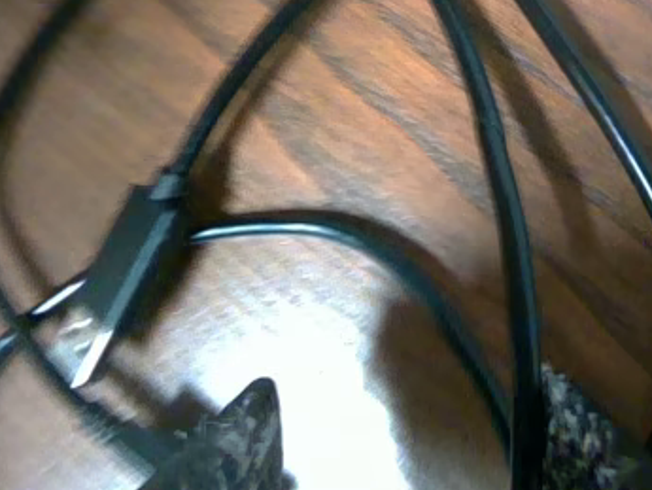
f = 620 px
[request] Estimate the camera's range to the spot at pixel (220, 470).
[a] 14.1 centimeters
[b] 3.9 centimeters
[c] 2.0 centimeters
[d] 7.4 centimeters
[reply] [d]
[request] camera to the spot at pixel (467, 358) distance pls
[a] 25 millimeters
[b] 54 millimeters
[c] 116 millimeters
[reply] [c]
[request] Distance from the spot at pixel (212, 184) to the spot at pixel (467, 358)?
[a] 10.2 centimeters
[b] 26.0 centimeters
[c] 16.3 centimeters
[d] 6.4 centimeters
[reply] [d]
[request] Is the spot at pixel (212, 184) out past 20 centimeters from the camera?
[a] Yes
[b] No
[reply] [b]
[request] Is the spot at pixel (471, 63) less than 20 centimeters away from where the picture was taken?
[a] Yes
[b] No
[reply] [a]
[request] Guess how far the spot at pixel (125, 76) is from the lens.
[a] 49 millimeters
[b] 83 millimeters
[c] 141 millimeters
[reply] [c]
